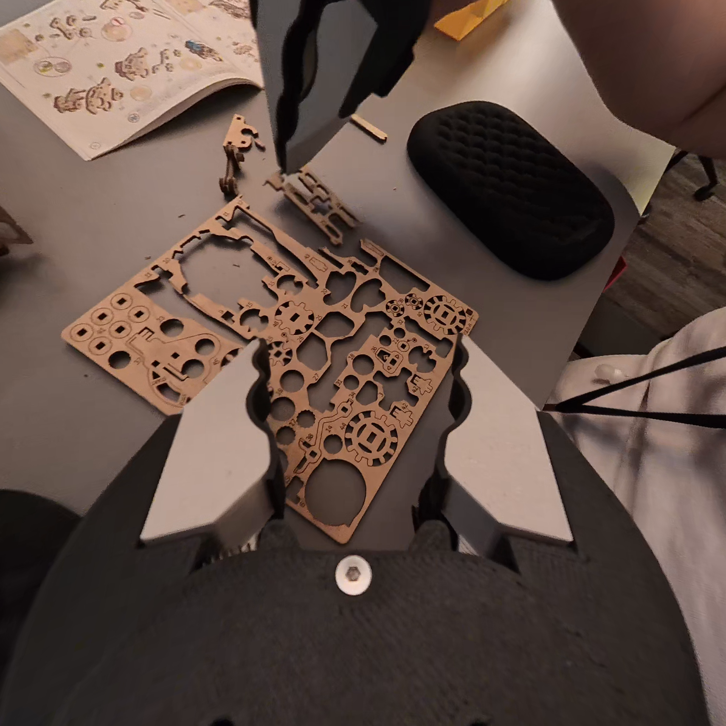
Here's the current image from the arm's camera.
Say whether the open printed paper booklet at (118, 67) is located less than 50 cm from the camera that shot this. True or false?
true

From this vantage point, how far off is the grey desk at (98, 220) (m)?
0.190 m

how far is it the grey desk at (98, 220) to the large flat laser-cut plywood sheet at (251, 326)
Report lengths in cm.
11.9 cm

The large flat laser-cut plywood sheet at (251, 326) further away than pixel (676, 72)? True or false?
false

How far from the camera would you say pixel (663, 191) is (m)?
1.583 m

